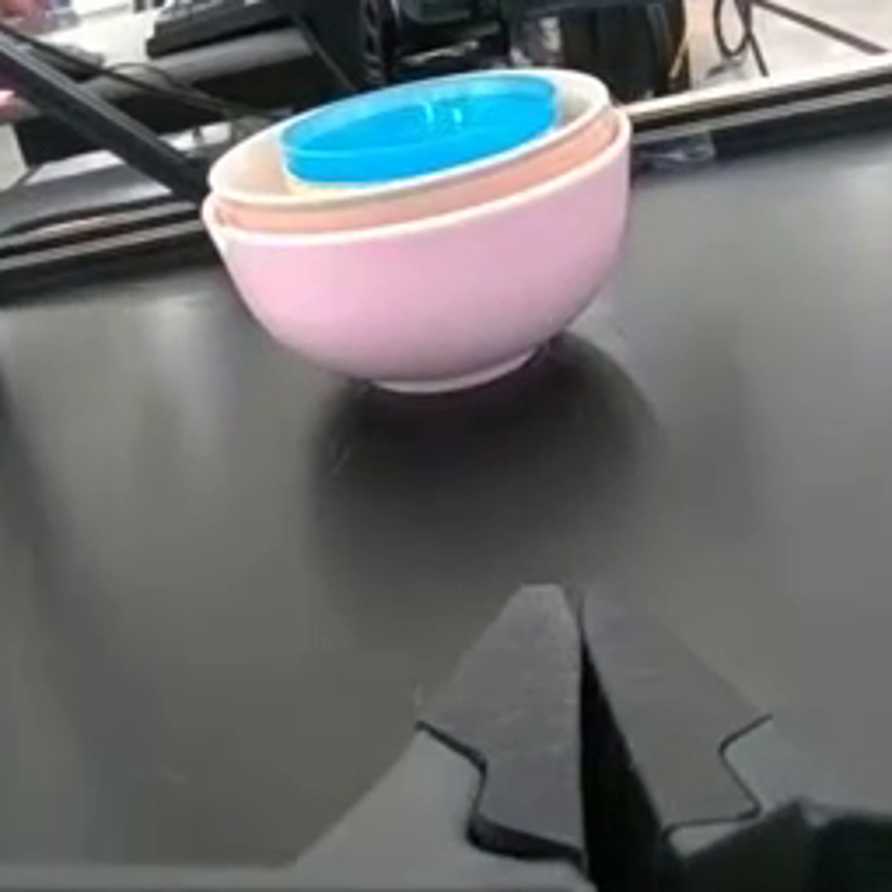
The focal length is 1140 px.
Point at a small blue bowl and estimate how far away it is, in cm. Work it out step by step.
Location: (404, 131)
Opposite edges: (283, 156), (558, 102)
Size in pixels = sqrt((558 - 283)^2 + (156 - 102)^2) = 280 px
True size ≈ 12.2 cm
Distance from the camera = focal length * true size / size in pixels = 1140 * 12.2 / 280 = 49.7 cm
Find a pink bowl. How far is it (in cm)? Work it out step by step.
Location: (421, 306)
Opposite edges: (255, 308), (622, 236)
Size in pixels = sqrt((622 - 255)^2 + (308 - 236)^2) = 374 px
True size ≈ 15.2 cm
Distance from the camera = focal length * true size / size in pixels = 1140 * 15.2 / 374 = 46.3 cm
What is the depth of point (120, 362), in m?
0.567
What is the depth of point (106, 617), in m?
0.383
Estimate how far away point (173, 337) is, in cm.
58.1
